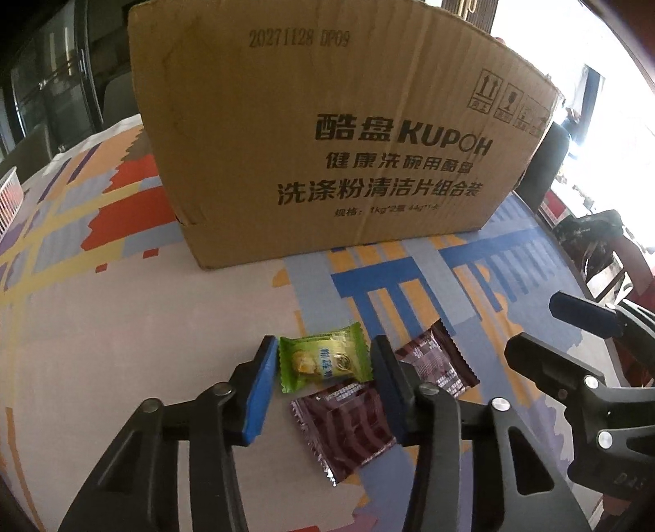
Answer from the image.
The cardboard box seen at (x=328, y=135) or the tabletop seen at (x=143, y=319), which one's closer? -> cardboard box
The green snack packet seen at (x=324, y=356) or point (x=248, y=413), which one's closer? -> point (x=248, y=413)
Point (x=474, y=231) or point (x=236, y=165), which one's closer? -> point (x=236, y=165)
Point (x=231, y=271) or the brown packets seen at (x=348, y=422), which one's closer? -> brown packets seen at (x=348, y=422)
Point (x=297, y=409) or point (x=243, y=400), which one's closer? -> point (x=243, y=400)
